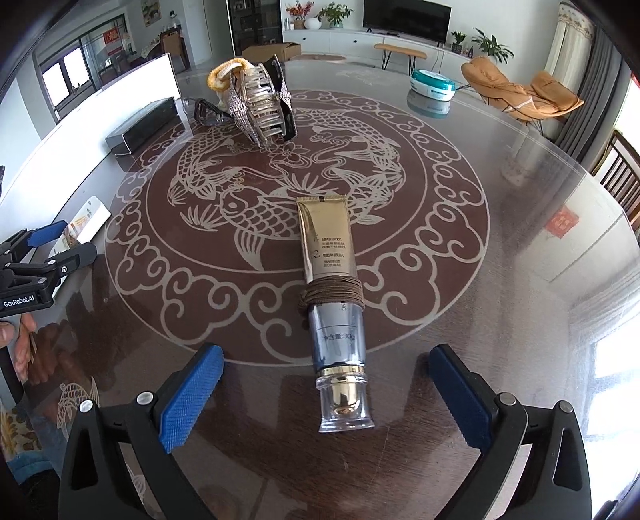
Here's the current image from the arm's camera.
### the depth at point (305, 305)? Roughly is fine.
4 inches

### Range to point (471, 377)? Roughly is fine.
3 inches

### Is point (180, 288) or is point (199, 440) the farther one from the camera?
point (180, 288)

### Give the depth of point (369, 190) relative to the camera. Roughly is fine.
7 inches

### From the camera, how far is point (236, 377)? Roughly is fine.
4 inches

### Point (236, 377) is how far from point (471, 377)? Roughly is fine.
4 inches

